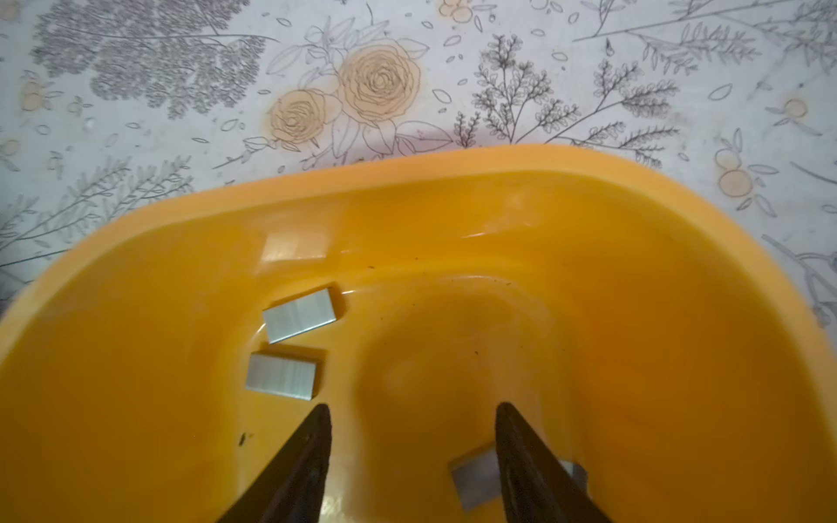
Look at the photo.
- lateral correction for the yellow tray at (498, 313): right
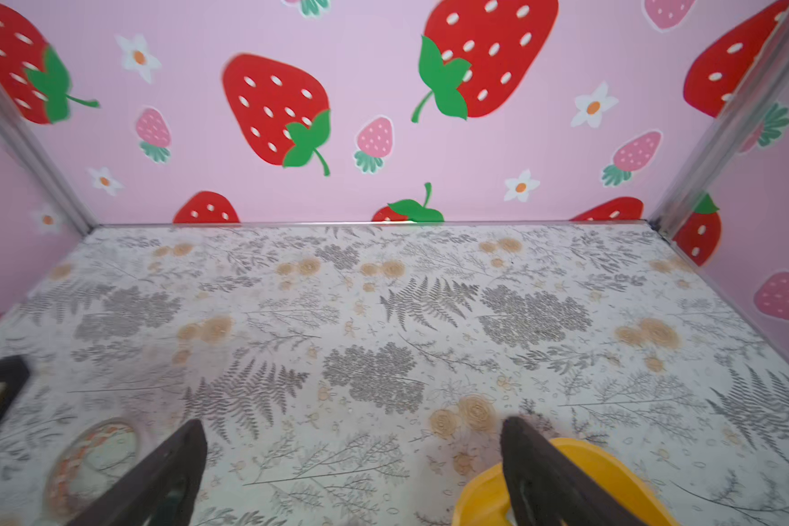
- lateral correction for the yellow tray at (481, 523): right
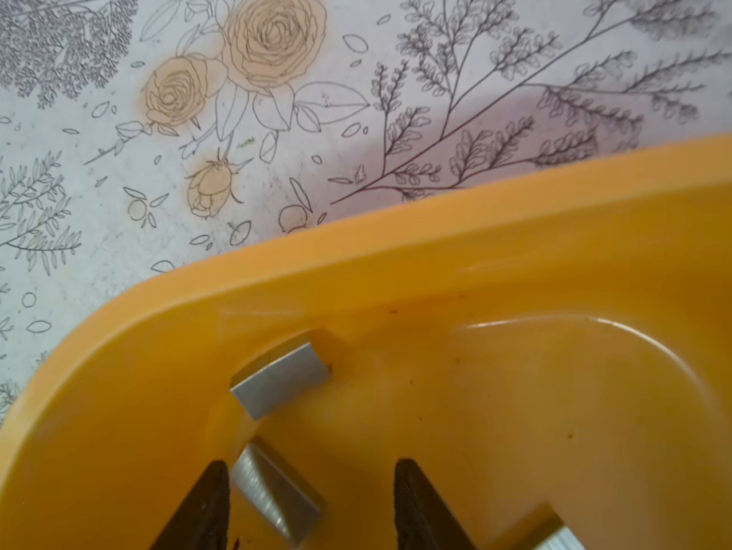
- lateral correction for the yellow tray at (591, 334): right
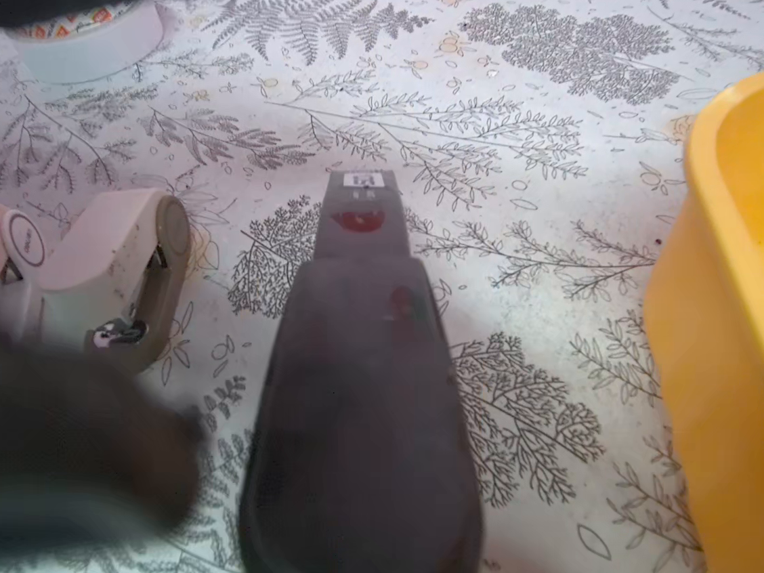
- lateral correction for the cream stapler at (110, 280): left
